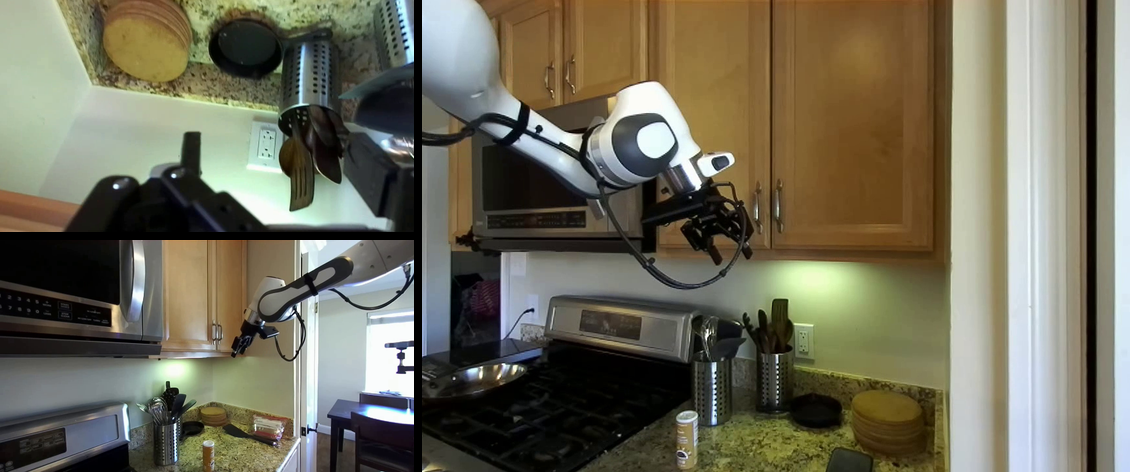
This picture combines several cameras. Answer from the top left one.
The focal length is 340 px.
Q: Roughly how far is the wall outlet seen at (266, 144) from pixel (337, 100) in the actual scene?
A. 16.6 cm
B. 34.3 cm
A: A
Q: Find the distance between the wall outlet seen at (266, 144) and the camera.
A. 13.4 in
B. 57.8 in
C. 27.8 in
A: C
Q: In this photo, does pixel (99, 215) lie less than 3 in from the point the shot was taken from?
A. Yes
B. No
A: B
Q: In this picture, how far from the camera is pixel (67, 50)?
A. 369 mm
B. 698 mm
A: B
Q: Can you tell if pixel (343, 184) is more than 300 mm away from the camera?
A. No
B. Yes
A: B
